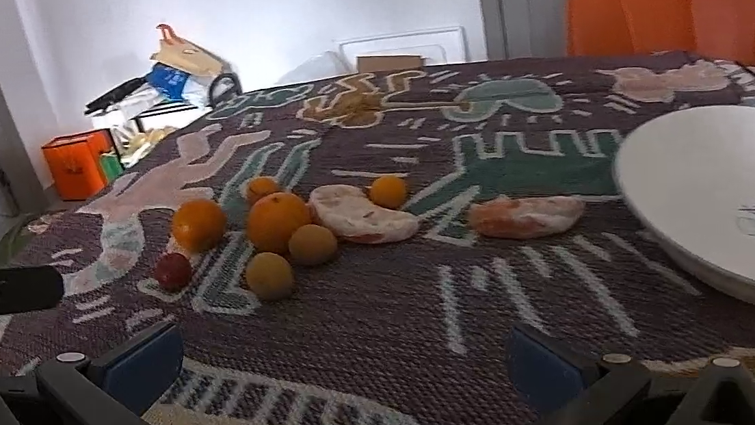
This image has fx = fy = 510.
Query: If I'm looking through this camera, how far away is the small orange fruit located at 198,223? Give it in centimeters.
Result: around 34.1 centimeters
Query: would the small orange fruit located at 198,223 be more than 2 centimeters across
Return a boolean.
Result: true
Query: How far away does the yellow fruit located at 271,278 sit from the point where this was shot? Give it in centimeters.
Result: around 28.3 centimeters
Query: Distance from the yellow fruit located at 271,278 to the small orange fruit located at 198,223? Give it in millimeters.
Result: around 87 millimeters
